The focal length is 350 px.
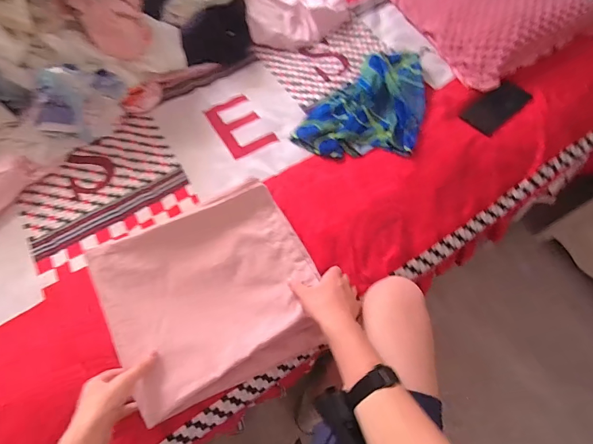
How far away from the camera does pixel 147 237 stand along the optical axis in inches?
23.25

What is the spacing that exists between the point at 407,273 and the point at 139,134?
62.0 cm

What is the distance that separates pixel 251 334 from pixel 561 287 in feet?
3.24

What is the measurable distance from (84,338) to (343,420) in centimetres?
42.1

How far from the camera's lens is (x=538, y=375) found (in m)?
0.98

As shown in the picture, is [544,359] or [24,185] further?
[544,359]

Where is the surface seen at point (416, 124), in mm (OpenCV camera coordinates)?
(254, -206, 741)

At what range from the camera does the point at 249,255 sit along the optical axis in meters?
0.62

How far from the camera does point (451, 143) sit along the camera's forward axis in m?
0.72

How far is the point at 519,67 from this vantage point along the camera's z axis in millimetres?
795

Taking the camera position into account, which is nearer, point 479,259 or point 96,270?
point 96,270

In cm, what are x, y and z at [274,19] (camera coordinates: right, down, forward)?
(-5.5, -50.6, 87.3)

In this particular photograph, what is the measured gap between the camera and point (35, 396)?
0.53 metres

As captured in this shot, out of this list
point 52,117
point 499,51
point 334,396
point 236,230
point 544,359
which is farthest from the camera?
point 544,359

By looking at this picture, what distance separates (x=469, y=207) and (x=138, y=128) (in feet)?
2.32

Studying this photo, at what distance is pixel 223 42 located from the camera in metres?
0.85

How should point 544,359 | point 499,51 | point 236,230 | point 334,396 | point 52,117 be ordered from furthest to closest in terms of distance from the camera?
point 544,359, point 499,51, point 52,117, point 236,230, point 334,396

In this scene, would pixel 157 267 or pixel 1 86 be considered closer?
pixel 157 267

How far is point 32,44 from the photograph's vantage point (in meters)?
0.67

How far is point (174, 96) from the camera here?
804 mm

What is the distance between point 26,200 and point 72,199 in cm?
8.4

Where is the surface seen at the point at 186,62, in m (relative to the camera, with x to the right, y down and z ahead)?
(-0.255, -0.369, 0.812)

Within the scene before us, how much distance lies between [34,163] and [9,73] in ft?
0.57
